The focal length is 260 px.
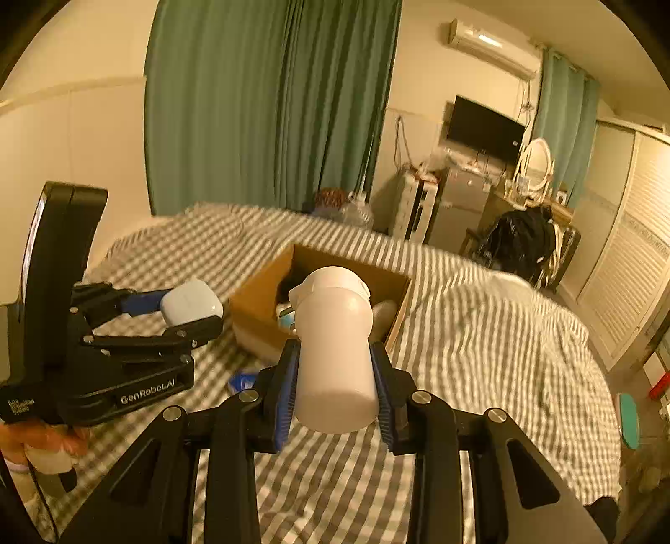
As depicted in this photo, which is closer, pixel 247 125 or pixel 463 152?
pixel 247 125

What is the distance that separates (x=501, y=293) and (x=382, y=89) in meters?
2.059

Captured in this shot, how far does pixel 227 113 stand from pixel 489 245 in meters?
1.670

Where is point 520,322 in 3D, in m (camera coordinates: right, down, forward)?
(0.372, 0.082, 0.417)

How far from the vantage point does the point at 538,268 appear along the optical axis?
1.111 meters

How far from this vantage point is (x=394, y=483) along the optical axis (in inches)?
6.76

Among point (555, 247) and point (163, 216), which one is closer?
point (163, 216)

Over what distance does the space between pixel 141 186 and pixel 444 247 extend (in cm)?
206.4

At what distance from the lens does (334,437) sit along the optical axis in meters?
0.252

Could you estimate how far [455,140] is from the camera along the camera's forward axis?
1798mm

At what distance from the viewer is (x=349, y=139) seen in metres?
2.075

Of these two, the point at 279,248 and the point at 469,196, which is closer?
the point at 279,248

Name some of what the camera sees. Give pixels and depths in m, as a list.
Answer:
- white handheld appliance (335, 347): 0.100 m
- box (260, 301): 0.392 m

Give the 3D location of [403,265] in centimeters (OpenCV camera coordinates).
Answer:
(15.1, -3.4, 56.2)

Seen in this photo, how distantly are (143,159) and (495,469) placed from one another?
1.075 m

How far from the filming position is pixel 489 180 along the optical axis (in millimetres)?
1655

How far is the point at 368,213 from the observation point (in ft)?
5.767

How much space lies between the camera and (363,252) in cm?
59.2
